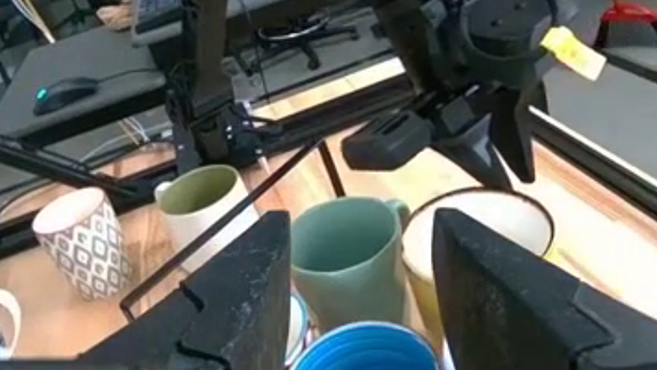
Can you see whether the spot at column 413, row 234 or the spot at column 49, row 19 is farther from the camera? the spot at column 49, row 19
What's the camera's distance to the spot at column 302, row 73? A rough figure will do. 3130 mm
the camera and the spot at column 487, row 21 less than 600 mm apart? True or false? true
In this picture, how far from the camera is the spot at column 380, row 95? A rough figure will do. 898 mm
